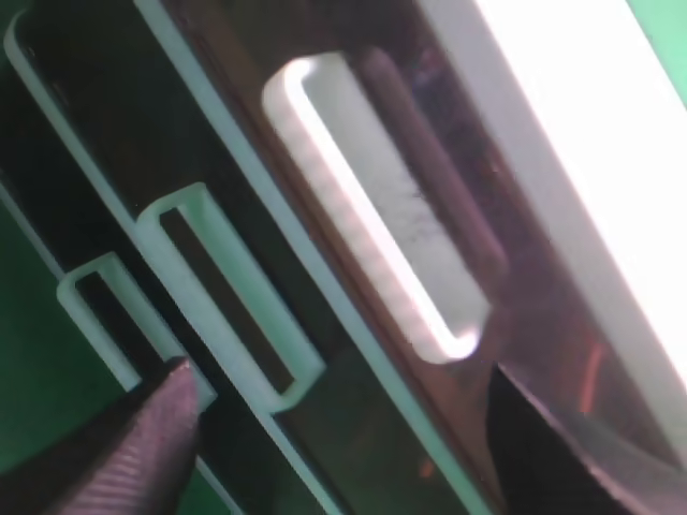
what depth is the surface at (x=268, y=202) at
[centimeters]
About 21.0 centimeters.
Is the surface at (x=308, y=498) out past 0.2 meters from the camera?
Yes.
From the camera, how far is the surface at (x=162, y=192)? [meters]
About 0.245 meters.
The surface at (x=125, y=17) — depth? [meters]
About 0.215 meters.
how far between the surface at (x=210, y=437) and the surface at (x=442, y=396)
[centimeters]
About 16.1 centimeters.
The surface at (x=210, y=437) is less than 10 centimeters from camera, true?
No.
